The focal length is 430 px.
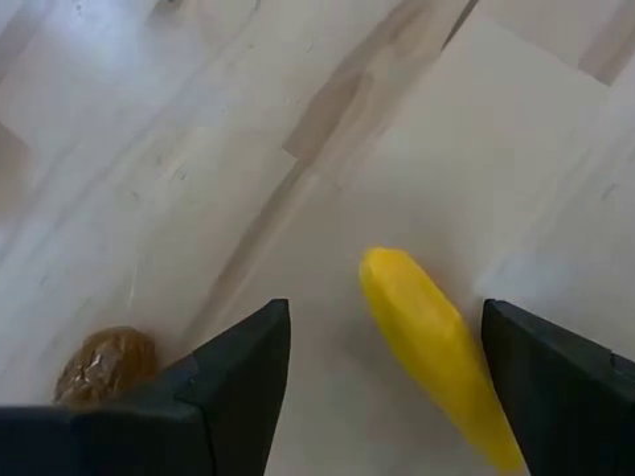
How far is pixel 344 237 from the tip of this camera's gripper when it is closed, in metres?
0.026

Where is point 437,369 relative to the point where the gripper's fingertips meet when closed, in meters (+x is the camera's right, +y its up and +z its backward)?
(0.010, -0.011, 0.010)

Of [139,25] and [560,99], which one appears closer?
[560,99]

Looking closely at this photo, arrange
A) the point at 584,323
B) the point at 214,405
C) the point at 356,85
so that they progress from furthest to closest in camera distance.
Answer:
the point at 356,85 → the point at 584,323 → the point at 214,405

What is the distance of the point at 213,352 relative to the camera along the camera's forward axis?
0.253 feet

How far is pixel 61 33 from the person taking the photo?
0.491 ft

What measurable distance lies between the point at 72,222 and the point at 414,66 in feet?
0.380

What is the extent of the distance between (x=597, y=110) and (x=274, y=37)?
9.4 cm

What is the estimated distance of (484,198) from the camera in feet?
0.370

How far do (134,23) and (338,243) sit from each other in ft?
0.327

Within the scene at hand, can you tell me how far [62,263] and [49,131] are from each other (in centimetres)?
4.4

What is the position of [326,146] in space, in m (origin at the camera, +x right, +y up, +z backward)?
(0.003, 0.027, -0.124)

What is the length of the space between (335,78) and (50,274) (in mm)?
107

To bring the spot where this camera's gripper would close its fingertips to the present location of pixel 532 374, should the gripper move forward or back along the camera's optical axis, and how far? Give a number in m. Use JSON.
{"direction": "back", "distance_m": 0.030}

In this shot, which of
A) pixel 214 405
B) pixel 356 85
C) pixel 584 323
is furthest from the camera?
pixel 356 85

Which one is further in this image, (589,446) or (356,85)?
(356,85)

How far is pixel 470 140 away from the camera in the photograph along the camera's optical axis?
115mm

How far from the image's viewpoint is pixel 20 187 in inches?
5.77

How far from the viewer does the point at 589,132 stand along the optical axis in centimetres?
10.8

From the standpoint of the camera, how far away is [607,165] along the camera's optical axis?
10.6 cm

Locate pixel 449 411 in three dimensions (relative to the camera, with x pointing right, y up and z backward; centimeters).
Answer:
(3.2, -4.2, -10.1)

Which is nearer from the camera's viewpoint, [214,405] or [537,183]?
[214,405]

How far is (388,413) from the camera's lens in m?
0.113

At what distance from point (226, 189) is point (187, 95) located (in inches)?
1.31

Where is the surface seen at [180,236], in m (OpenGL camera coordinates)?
(-0.041, 0.001, -0.132)

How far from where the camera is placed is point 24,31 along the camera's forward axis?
15.3 cm

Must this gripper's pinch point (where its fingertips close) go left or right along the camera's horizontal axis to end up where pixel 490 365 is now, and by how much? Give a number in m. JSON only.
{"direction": "right", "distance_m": 0.023}
